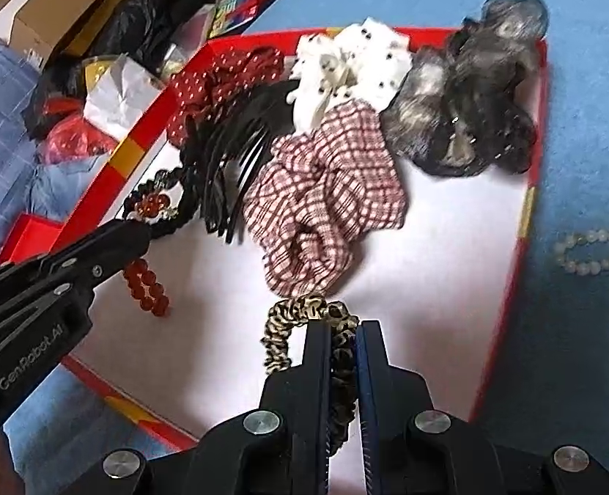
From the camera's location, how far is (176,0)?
93.4cm

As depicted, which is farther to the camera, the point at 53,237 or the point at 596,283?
the point at 53,237

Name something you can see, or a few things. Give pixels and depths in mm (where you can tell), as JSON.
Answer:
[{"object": "black hair comb", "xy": [227, 158], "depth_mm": 248}, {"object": "bracelet", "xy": [146, 286]}, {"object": "tray", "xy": [454, 238], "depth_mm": 201}, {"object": "leopard-print scrunchie", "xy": [297, 315]}]

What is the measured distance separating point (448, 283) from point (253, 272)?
9.7 centimetres

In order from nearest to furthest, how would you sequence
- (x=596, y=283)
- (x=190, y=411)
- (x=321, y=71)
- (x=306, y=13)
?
(x=596, y=283)
(x=190, y=411)
(x=321, y=71)
(x=306, y=13)

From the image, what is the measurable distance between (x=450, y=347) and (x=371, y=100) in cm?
14.0

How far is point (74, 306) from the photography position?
0.15 m

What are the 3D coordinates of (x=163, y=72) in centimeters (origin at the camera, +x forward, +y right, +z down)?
(95.9, -33.5, -40.2)

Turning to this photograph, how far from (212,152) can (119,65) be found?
0.72 m

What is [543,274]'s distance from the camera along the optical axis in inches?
7.05

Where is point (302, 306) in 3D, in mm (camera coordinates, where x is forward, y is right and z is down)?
(146, -1, 19)

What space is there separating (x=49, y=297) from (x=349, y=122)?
0.15 metres

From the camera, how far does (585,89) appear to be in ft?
0.72

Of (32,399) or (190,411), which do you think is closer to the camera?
(190,411)

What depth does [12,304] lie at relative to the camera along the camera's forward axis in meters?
0.14

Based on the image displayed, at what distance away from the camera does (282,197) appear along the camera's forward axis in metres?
0.22

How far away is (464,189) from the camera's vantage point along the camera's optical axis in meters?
0.21

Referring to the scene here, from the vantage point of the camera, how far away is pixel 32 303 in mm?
150
